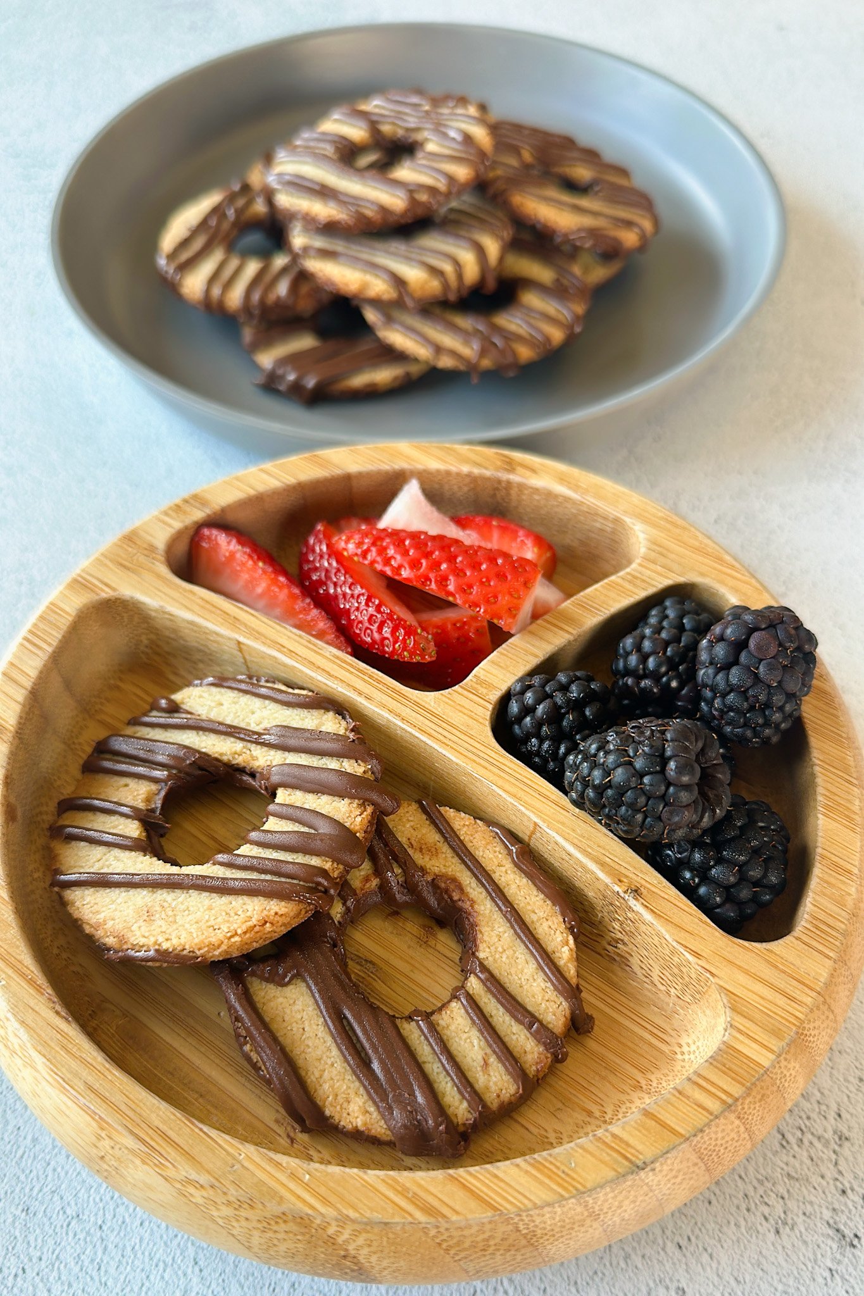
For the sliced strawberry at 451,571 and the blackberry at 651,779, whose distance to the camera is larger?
The sliced strawberry
